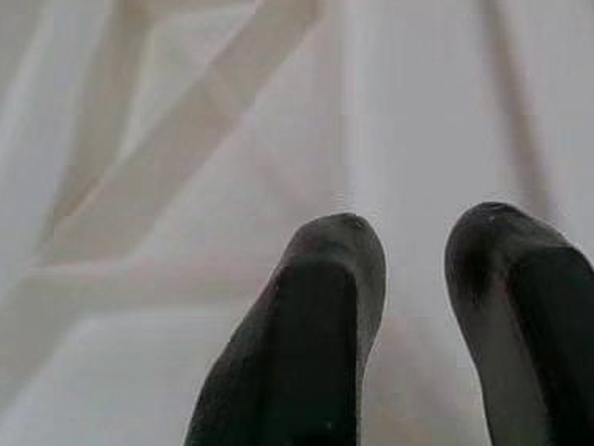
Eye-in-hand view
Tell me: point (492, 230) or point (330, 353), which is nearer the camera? point (330, 353)
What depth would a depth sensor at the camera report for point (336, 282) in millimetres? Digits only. 74
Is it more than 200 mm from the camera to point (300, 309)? No.
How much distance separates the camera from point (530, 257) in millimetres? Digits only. 75
